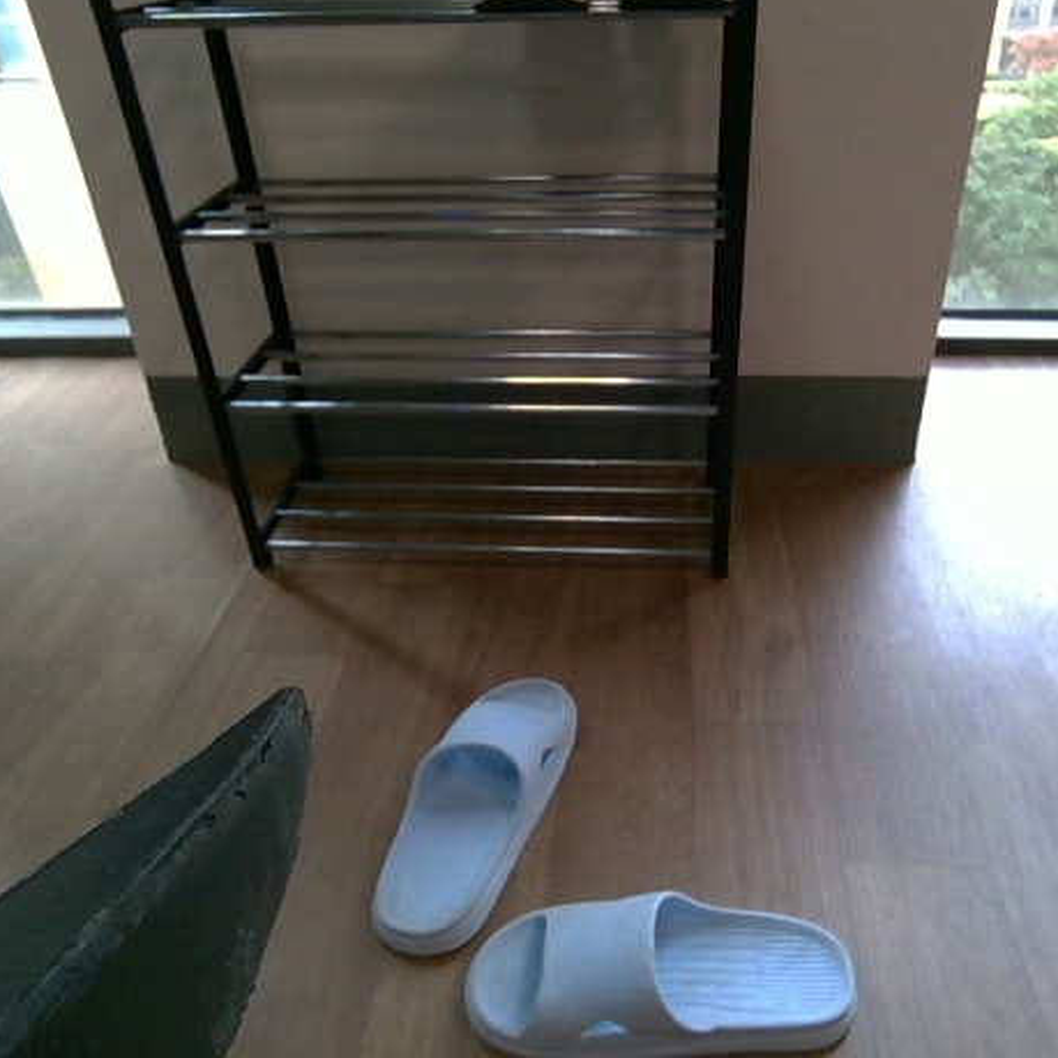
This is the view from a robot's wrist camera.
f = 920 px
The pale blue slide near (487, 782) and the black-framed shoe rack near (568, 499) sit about 45 cm from each other.
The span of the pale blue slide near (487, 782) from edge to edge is 10 cm.
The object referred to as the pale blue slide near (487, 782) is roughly 24 cm long.
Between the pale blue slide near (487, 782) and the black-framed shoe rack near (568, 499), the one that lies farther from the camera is the black-framed shoe rack.
